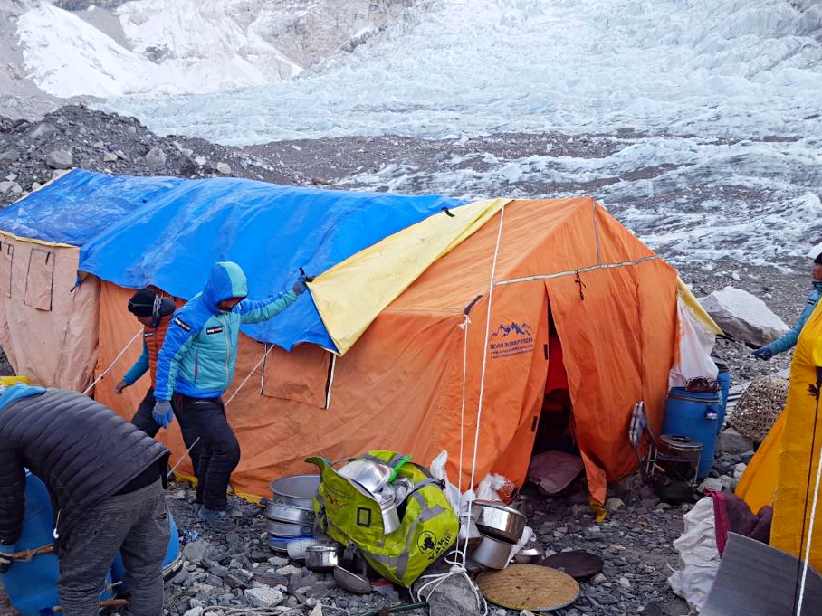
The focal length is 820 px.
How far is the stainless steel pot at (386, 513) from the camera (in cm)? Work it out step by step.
Opposite edges: (382, 489), (394, 531)
Physical size ≈ 25.1 cm
Size in pixels = √((394 - 382)² + (531 - 489)²) = 44 px
Depth = focal length × physical size / size in pixels = 820 × 25.1 / 44 = 467.8 cm
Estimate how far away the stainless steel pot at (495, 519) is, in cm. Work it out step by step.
Opposite edges: (471, 511), (524, 527)
Physical size ≈ 34.5 cm
Size in pixels = √((524 - 471)² + (527 - 511)²) = 55 px
Depth = focal length × physical size / size in pixels = 820 × 34.5 / 55 = 514.4 cm
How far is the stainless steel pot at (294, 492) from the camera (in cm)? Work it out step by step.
Opposite edges: (269, 488), (318, 488)
Physical size ≈ 34.0 cm
Size in pixels = 318 - 269 = 49 px
Depth = focal length × physical size / size in pixels = 820 × 34.0 / 49 = 569.0 cm
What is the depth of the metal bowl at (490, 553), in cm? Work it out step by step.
Opposite edges: (472, 549), (510, 561)
Physical size ≈ 24.2 cm
Size in pixels = √((510 - 472)² + (561 - 549)²) = 40 px
Depth = focal length × physical size / size in pixels = 820 × 24.2 / 40 = 496.1 cm
